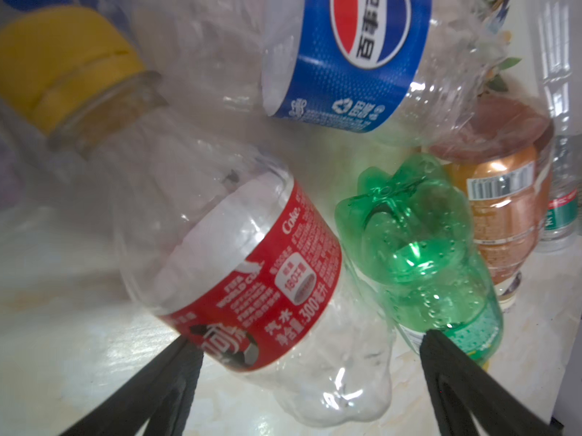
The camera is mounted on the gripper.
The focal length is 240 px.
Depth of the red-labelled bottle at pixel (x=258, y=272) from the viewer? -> about 0.067 m
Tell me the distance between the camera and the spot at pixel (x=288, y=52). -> about 0.067 m
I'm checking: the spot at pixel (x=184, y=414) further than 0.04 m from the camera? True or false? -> true
